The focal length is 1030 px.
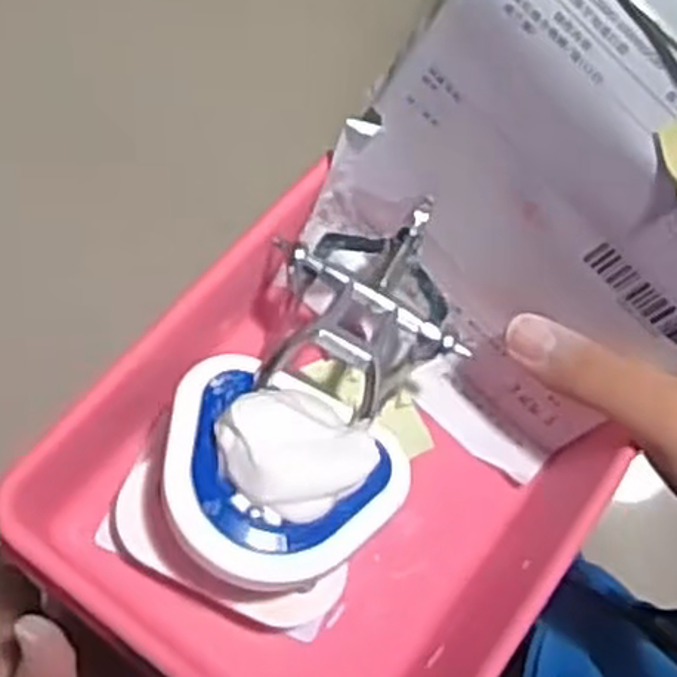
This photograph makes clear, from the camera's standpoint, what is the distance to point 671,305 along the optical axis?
32.8 cm

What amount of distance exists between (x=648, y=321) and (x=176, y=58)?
1536mm

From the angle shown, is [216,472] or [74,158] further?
[74,158]

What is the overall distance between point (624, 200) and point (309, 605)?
0.170 metres

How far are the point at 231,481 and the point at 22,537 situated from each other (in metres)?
0.061

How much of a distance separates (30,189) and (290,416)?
61.87 inches

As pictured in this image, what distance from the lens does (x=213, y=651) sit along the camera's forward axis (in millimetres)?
366

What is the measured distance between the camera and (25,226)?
5.935 ft

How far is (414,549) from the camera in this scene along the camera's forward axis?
39.0 centimetres

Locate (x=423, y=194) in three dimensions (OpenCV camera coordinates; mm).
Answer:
(30, -51, 362)

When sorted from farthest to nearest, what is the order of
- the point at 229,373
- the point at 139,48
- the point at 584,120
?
the point at 139,48 → the point at 229,373 → the point at 584,120

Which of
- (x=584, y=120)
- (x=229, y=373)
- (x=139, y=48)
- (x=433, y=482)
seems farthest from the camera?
(x=139, y=48)

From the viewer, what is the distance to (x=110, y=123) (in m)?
1.785

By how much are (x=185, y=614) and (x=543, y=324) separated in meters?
0.162

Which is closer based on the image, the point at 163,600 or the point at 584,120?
the point at 584,120

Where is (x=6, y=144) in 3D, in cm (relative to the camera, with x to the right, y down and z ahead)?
(-54.3, -32.1, 175.8)

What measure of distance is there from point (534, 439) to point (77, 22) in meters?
1.497

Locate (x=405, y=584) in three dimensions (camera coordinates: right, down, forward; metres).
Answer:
(0.025, 0.092, 0.386)

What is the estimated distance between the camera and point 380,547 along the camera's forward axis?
1.272 feet

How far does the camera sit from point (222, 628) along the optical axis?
1.212 ft

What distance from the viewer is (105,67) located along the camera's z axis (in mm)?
1746

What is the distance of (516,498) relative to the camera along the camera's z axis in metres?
0.404

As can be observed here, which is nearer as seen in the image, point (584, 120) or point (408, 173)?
point (584, 120)
